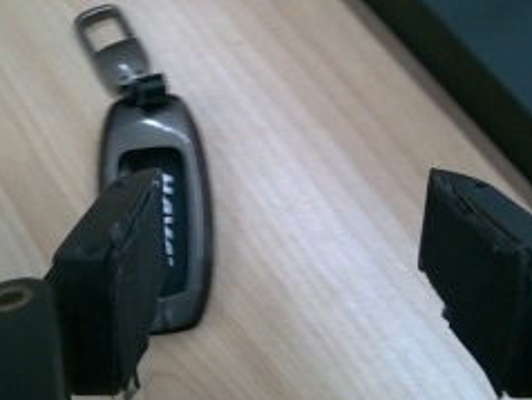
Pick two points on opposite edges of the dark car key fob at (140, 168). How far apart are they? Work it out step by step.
Physical size ≈ 3.7 cm
Opposite edges: (99, 175), (201, 158)
Size in pixels = √((201 − 99)² + (175 − 158)²) = 103 px
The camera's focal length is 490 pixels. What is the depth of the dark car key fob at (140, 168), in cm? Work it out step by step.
Depth = focal length × physical size / size in pixels = 490 × 3.7 / 103 = 17.6 cm
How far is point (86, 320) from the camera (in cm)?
6.9
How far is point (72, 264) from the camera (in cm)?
6.8
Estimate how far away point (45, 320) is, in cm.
6.2
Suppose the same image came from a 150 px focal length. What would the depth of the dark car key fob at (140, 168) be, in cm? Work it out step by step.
Depth = focal length × physical size / size in pixels = 150 × 3.7 / 103 = 5.4 cm
